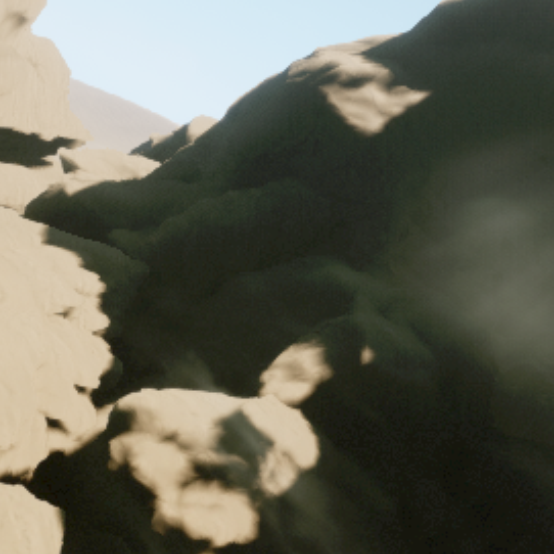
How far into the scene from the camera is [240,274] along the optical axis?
42.7 meters

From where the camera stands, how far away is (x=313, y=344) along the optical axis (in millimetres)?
34823

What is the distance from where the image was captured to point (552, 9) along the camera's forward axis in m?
52.0

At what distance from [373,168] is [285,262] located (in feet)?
27.8

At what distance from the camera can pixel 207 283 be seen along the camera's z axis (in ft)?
144

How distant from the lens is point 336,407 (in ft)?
105

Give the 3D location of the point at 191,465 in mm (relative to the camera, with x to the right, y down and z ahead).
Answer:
(-3728, 8110, 26912)

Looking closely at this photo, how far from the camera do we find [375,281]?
4206cm

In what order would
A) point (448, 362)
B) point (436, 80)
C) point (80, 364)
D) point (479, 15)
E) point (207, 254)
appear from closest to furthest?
point (80, 364)
point (448, 362)
point (207, 254)
point (436, 80)
point (479, 15)

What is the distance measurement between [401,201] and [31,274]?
23.9 metres

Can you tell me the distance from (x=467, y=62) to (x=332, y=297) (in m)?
21.6

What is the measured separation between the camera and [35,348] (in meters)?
30.4

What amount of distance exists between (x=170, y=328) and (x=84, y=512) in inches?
578

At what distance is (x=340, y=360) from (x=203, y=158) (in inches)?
1232

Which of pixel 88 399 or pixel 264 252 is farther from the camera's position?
pixel 264 252

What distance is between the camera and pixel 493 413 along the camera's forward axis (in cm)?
3715

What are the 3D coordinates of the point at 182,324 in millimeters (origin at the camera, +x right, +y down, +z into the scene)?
(-6220, 3225, 41818)

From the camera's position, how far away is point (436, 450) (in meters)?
34.6

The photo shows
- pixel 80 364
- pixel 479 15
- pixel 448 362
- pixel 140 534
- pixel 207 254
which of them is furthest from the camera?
pixel 479 15

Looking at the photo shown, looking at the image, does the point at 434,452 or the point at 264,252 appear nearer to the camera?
the point at 434,452

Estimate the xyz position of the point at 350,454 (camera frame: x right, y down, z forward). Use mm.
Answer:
(3461, 8750, 31275)

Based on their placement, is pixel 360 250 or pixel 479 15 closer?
pixel 360 250

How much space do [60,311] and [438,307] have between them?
22.1 metres
